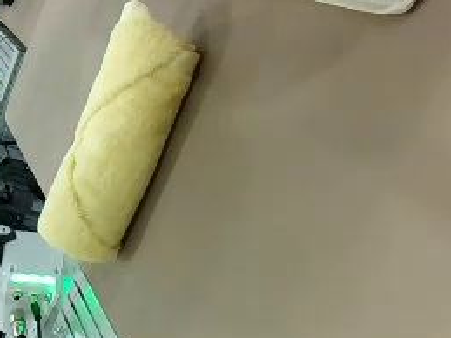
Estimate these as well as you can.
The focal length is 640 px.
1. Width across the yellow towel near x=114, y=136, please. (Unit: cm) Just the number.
7.7
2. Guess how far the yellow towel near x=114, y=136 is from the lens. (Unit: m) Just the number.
0.522
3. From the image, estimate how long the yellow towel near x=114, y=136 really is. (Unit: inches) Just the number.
8.6
